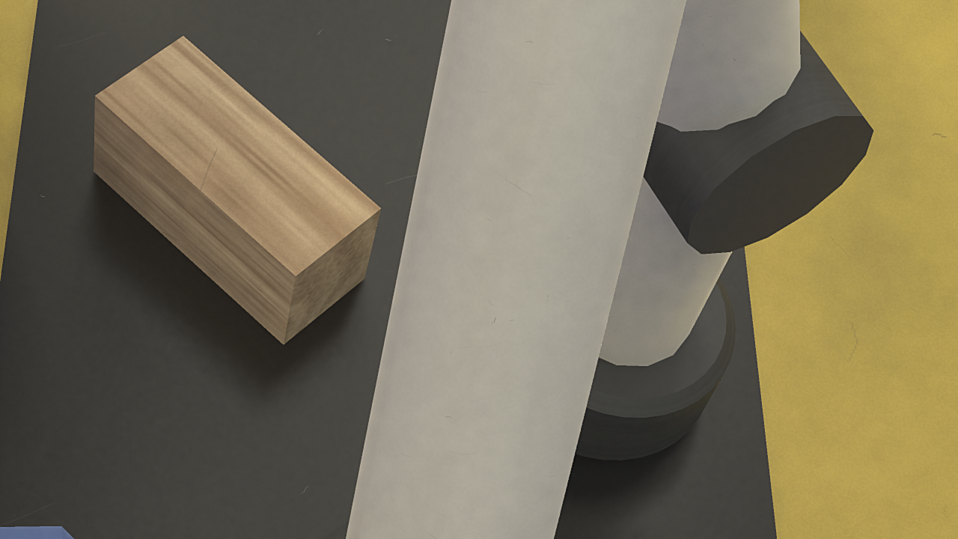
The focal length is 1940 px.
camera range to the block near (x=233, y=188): 22 inches
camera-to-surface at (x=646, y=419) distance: 22 inches
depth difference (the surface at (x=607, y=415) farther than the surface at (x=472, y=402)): 8 inches
